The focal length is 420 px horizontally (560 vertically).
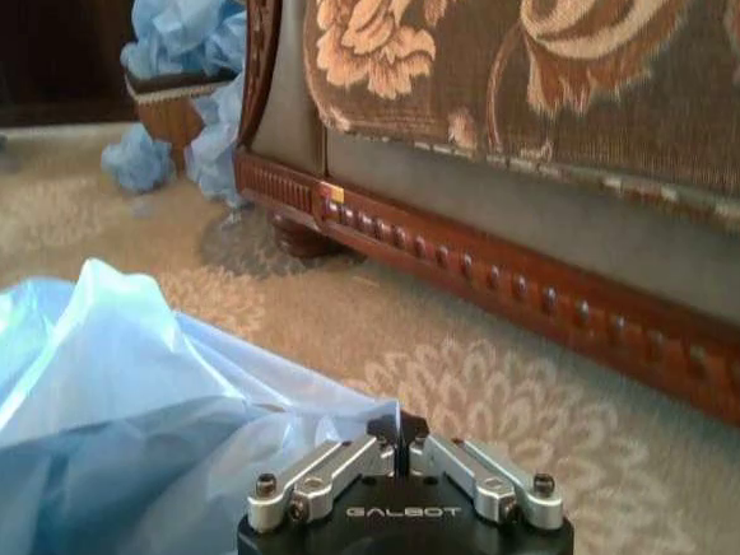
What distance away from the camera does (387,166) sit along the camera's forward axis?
2.142 feet

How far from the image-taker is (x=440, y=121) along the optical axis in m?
0.477

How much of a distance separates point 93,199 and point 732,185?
1.334 meters

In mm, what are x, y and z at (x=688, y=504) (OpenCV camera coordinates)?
(366, 196, 468)

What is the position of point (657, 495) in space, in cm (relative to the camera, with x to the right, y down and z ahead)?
(33.7, 19.2, 47.8)

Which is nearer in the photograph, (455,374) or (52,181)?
(455,374)

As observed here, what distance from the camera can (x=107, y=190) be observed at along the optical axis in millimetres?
1182

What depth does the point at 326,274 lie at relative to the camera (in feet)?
2.781

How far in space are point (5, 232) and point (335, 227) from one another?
0.864 meters

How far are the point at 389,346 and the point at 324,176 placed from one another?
10.19 inches

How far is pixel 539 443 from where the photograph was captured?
1.759 ft

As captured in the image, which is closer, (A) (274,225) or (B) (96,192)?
(A) (274,225)

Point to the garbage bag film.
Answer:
(108, 413)

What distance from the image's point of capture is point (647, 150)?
0.356m

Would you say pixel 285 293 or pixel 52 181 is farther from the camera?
pixel 52 181

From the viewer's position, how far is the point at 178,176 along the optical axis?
49.00 inches

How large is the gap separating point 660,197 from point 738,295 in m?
0.141

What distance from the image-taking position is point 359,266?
0.865m
